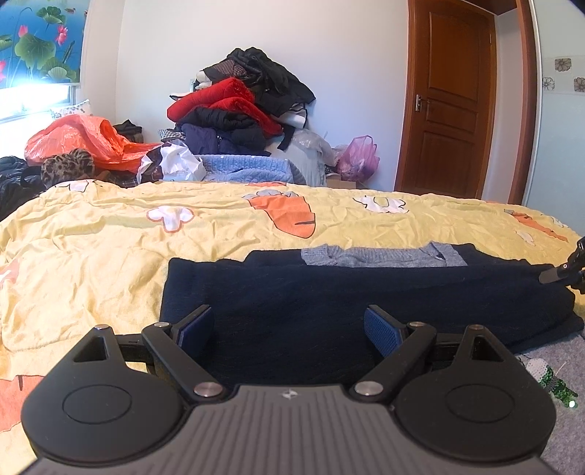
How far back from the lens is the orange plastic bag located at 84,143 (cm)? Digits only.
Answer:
57.3
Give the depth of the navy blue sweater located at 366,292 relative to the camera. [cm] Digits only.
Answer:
20.1
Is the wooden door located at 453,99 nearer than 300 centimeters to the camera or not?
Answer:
Yes
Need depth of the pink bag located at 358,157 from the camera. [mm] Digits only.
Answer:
1850
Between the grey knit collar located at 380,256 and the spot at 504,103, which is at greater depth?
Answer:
spot at 504,103
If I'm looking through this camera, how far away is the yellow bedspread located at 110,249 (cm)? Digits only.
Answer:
25.6
